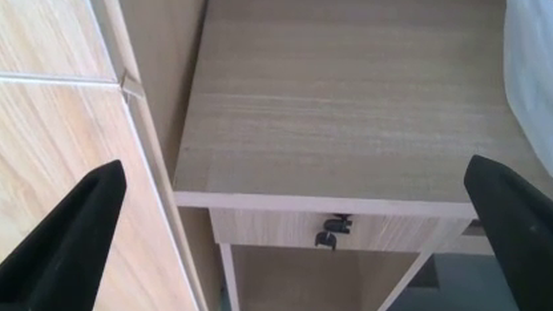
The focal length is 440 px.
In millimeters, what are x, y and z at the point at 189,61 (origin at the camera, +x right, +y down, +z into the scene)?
(-107, -112, 542)

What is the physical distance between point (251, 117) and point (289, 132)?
0.045 metres

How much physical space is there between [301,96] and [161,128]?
0.162m

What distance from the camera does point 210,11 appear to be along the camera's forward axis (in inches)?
23.52

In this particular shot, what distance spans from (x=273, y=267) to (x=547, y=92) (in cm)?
69.9

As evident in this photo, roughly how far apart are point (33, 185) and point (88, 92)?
0.191 metres

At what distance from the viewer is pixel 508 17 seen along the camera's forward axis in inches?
20.92

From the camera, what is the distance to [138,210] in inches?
20.34

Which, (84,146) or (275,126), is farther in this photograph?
(275,126)

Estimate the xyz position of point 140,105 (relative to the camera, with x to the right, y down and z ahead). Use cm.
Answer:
(-12.4, -4.4, 39.9)

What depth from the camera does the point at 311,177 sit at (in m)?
0.443

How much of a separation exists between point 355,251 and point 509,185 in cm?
94.9

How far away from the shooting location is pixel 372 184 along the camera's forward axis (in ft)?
1.449

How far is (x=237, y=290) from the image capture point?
2.459 ft

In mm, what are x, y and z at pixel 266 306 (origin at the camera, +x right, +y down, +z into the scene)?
(-24, 332, 948)

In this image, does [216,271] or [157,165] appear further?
[216,271]

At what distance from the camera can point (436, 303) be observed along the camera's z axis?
1102 millimetres

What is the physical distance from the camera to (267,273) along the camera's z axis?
0.995 metres

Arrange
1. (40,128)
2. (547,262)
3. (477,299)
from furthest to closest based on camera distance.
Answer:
1. (477,299)
2. (40,128)
3. (547,262)

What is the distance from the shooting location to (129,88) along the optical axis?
0.369 metres

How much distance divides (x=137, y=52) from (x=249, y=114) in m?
0.155

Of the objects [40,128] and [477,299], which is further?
[477,299]

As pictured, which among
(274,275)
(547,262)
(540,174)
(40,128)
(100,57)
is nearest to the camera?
(547,262)
